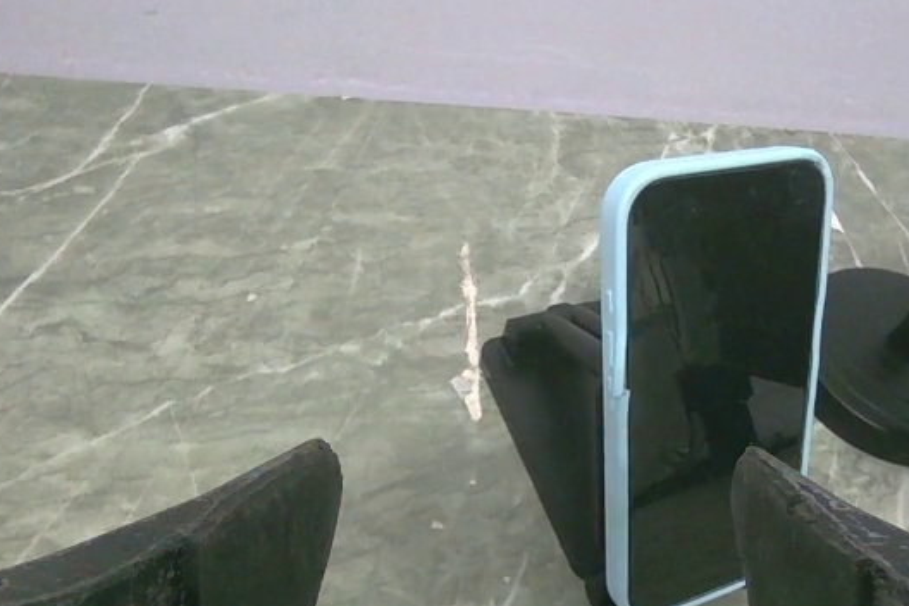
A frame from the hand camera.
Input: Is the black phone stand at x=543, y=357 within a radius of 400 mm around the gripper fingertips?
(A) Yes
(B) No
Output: (A) Yes
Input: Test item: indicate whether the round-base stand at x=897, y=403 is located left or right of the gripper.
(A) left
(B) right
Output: (B) right
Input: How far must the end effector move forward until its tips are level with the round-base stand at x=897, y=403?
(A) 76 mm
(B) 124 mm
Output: (B) 124 mm
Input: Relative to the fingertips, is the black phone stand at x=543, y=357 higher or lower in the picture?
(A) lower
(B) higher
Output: (B) higher
